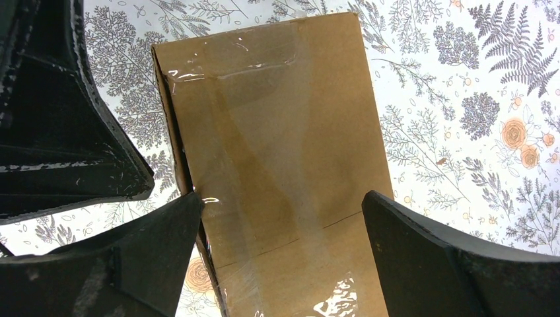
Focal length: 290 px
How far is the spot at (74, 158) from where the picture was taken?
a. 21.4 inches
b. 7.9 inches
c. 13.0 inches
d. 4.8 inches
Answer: d
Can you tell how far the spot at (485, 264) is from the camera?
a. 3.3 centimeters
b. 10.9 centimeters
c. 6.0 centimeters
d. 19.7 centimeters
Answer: c
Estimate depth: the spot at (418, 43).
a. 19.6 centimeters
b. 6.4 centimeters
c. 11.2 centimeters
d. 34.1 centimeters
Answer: d
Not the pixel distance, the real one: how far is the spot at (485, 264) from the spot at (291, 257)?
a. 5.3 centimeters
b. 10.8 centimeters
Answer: b
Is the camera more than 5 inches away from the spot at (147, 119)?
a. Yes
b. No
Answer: a
